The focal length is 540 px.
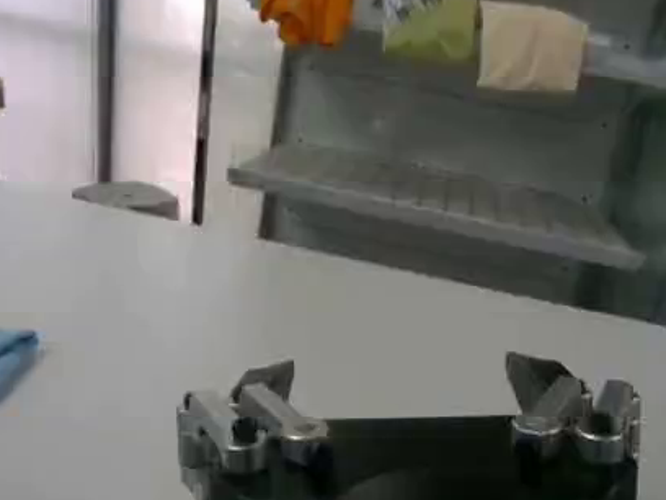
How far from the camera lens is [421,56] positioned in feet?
3.397

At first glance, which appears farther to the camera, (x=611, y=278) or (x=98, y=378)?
(x=611, y=278)

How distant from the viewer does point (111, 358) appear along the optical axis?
39.6 centimetres

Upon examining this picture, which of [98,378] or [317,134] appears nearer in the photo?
[98,378]

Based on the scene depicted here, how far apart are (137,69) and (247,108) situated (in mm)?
406

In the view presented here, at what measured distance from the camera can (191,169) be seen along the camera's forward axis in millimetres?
1887

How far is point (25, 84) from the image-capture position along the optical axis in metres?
1.990

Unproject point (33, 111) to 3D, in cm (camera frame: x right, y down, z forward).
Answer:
(-104.6, -48.4, 201.7)

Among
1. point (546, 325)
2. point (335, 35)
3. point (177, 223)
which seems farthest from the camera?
point (335, 35)

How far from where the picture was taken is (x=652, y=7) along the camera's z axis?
123.3 cm

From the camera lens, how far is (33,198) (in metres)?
0.675

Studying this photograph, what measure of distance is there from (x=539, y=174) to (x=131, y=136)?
1.354 m

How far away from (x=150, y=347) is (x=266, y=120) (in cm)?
137.9

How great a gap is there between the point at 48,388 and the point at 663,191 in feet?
4.238

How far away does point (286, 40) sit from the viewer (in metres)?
1.103

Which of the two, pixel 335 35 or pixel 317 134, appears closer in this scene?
pixel 335 35

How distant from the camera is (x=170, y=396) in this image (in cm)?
36.4

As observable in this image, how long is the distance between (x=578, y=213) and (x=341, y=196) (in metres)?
0.597

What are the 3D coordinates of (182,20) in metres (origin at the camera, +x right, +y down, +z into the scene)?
(-0.465, -0.714, 1.746)

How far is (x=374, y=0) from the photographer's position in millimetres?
1085

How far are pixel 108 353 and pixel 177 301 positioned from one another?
0.308 ft

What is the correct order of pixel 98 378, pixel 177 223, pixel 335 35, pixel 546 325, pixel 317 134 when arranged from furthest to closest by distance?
pixel 317 134, pixel 335 35, pixel 177 223, pixel 546 325, pixel 98 378

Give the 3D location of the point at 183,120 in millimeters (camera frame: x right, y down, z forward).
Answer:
(-485, -426, 1844)
